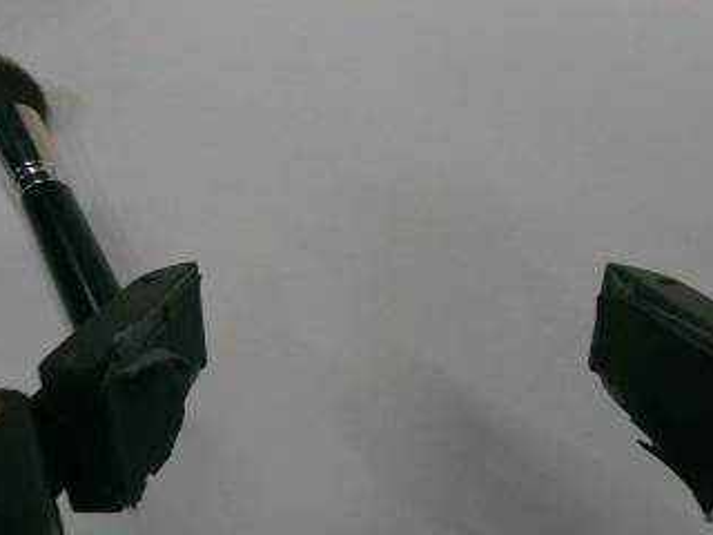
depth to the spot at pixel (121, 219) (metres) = 0.178
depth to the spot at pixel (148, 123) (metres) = 0.208
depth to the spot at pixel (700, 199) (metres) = 0.172
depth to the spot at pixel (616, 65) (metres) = 0.218
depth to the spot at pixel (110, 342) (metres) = 0.068
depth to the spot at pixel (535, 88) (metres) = 0.211
